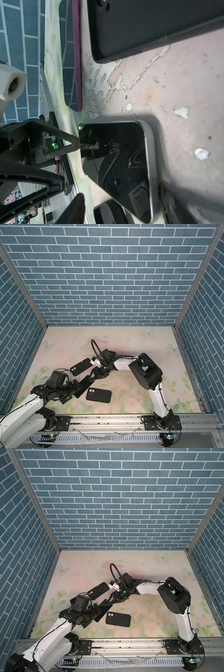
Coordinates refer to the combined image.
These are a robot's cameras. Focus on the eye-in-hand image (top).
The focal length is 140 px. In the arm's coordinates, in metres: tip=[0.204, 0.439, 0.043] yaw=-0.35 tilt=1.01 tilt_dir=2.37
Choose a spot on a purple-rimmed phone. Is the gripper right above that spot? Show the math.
Purple-rimmed phone: pixel (73, 53)
Going straight down, the gripper lands at: (139, 190)
Error right in the image ≈ -0.128 m
Error up in the image ≈ 0.123 m
Image right, in the arm's axes = (cos(yaw), sin(yaw)) = (cos(-0.35), sin(-0.35)) = (0.939, -0.343)
Image up, in the arm's axes = (-sin(yaw), cos(yaw)) = (0.343, 0.939)
Move = error right × image right + error up × image up = -0.128 × (0.939, -0.343) + 0.123 × (0.343, 0.939) = (-0.078, 0.159) m
Target = tip + move = (0.204, 0.439) + (-0.078, 0.159) = (0.126, 0.598) m
Length of the move = √((-0.078)² + 0.159²) = 0.177 m
Lined up (within 0.02 m)? 0.177 ≥ 0.02, so no
